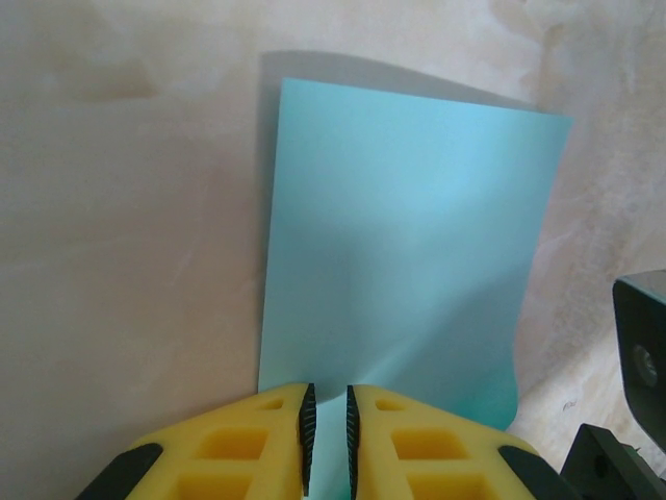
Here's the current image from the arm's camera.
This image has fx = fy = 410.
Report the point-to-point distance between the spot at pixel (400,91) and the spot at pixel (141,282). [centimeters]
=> about 6 cm
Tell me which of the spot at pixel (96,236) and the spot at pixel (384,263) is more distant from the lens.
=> the spot at pixel (384,263)
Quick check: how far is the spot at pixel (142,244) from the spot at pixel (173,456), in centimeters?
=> about 3 cm
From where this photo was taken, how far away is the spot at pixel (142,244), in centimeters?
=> about 6 cm
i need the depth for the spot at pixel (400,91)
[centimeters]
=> about 8 cm
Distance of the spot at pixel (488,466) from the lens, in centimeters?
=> about 6 cm
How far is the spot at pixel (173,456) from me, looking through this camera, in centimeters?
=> about 6 cm
